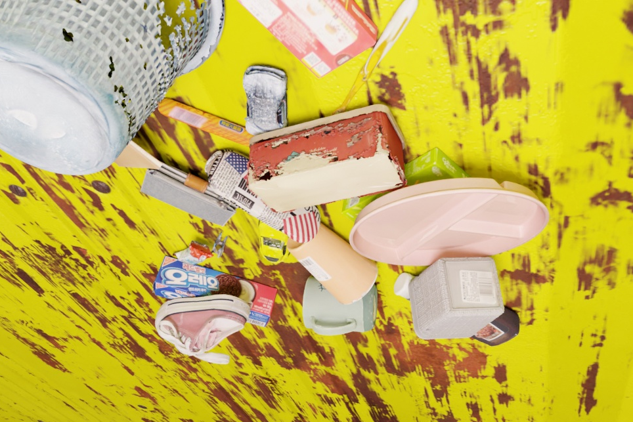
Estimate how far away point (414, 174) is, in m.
0.735
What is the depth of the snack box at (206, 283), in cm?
103.9
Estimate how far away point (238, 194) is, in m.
0.733
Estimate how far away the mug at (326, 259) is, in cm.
86.0
